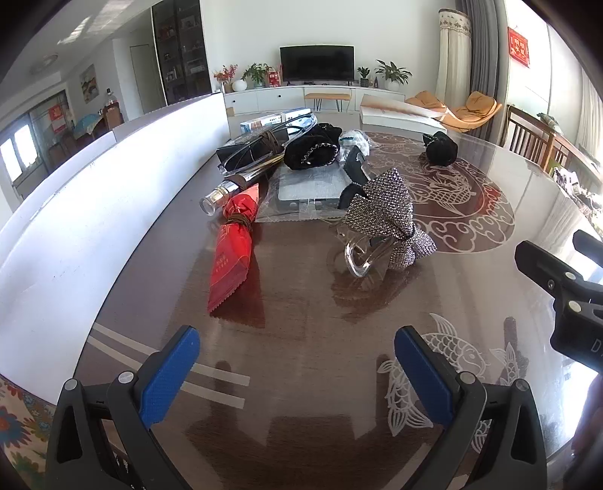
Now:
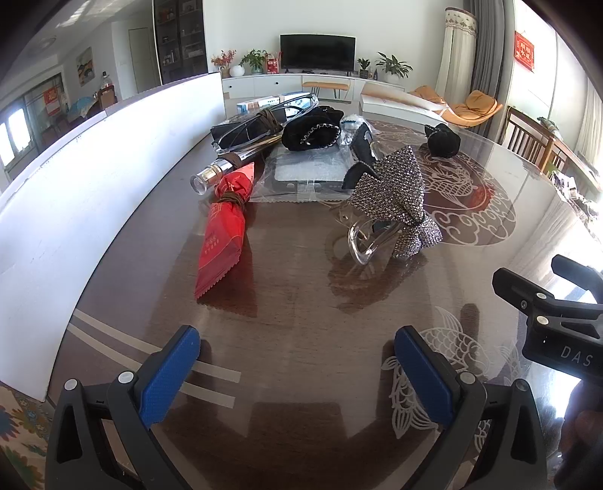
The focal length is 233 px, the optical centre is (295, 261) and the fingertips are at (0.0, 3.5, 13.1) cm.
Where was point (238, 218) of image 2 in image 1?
[245, 239]
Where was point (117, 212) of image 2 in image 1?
[131, 233]
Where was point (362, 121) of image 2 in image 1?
[359, 137]
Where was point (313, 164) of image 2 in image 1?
[314, 183]
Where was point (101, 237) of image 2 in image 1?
[116, 257]
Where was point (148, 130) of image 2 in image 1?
[156, 154]
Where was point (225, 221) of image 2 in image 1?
[233, 242]
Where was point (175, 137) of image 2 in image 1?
[183, 159]
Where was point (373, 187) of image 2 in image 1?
[364, 207]
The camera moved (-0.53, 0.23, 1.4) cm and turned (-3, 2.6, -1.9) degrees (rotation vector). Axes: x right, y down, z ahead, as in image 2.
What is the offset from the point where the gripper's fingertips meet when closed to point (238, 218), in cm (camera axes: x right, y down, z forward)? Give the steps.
Match in image 1: (245, 239)
Lens distortion: small
Without the rotation = (245, 239) rotated by (3, -2.6, 1.9) degrees = (234, 224)
Parallax in y = 224 - 218 = 6 px, too small to triangulate
Depth by eye ~ 14.4 cm
Right of the camera = (x - centre x) * depth / focal length = (238 - 295) * 14.4 / 233 = -3.5 cm
Down from the camera = (y - centre y) * depth / focal length = (218 - 261) * 14.4 / 233 = -2.7 cm
Offset = (right, down, depth) - fingertips = (-3.5, -2.7, 14.4) - (0.0, 3.5, 13.1) = (-3.5, -6.2, 1.3) cm
Is that point where the fingertips would close? no
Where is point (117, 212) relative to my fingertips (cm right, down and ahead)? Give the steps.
Match in image 1: (131, 233)
Lens distortion: too large to triangulate
Depth by eye ~ 16.7 cm
Right of the camera ~ -16.6 cm
Down from the camera ~ -4.6 cm
Offset = (right, down, depth) - fingertips = (-16.6, -4.6, 16.7) - (0.0, 3.5, 13.1) = (-16.6, -8.1, 3.6) cm
Is that point where the fingertips would close? no
